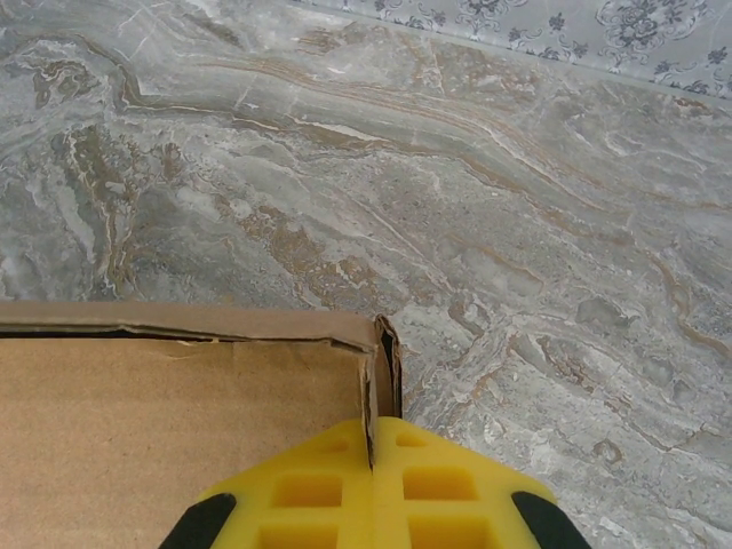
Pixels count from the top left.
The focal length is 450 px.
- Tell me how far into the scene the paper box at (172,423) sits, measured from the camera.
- 139 mm.
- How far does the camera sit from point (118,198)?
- 311 mm.
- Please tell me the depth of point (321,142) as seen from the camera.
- 323 mm.
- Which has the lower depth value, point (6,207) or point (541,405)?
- Point (541,405).
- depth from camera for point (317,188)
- 309 mm.
